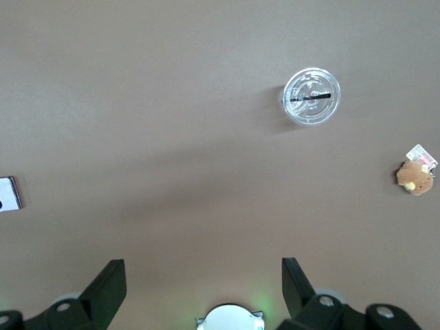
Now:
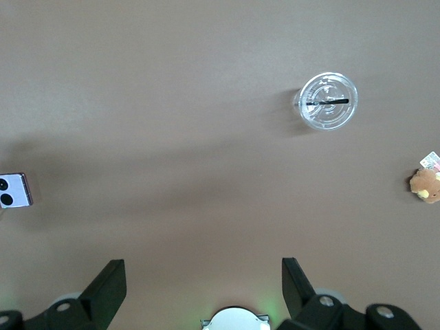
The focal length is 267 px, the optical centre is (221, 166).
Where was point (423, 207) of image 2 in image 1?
[411, 200]
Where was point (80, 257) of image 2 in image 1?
[73, 259]
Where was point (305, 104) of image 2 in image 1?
[289, 100]
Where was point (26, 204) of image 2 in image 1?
[15, 208]
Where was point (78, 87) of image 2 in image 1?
[65, 89]
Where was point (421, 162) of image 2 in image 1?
[407, 155]
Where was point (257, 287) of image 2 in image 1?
[250, 283]
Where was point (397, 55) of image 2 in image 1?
[379, 49]
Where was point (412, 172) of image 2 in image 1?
[398, 165]
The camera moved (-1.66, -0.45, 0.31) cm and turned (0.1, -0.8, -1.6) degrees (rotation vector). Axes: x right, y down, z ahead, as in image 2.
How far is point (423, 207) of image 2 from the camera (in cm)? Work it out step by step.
Match in image 1: (411, 200)
Lens distortion: small
With the camera's turn undone = (411, 200) rotated by (-0.1, 0.8, 1.6) degrees = (416, 206)
Shift in x = 416 - 423 = -7 px, too small to triangulate
Depth by eye ≈ 62.3 cm
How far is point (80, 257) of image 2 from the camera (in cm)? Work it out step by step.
Match in image 1: (73, 259)
Lens distortion: small
With the camera's turn undone = (73, 259) rotated by (-0.1, 0.8, 1.6) degrees = (75, 255)
Shift in x = 75 - 80 = -5 px, too small to triangulate
Depth by eye ≈ 70.7 cm
